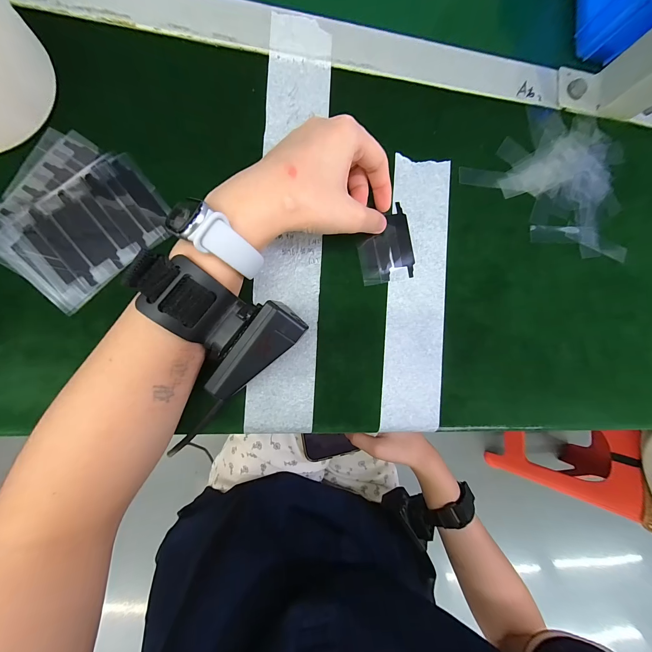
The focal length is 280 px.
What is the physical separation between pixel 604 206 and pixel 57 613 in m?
0.490

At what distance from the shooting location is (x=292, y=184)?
15.6 cm

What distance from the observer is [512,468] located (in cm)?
104.7

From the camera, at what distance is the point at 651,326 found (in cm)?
27.7

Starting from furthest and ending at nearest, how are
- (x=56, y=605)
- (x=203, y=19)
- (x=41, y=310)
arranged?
1. (x=203, y=19)
2. (x=41, y=310)
3. (x=56, y=605)

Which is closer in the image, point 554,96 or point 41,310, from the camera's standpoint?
point 41,310

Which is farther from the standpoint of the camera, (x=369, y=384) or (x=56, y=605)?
(x=369, y=384)

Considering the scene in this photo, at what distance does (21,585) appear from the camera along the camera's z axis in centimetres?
12.6

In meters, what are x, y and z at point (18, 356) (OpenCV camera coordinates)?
(-0.211, 0.021, 0.190)

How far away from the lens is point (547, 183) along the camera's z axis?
0.850 feet

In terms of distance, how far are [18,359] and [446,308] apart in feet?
1.050

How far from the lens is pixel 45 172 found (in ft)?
0.651

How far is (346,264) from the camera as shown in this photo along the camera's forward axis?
0.743 feet

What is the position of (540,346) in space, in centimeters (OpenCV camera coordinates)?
(19.8, 1.9, 25.4)

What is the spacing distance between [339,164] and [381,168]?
0.173ft

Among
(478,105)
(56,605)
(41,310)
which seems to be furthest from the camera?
(478,105)

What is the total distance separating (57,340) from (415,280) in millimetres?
273

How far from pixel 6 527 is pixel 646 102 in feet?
1.850

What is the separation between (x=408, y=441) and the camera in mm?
328

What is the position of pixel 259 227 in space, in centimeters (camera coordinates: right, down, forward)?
(-3.7, -5.5, 15.3)

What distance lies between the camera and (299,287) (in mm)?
220

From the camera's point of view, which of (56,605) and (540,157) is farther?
(540,157)

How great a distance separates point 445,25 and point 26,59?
2.571 feet
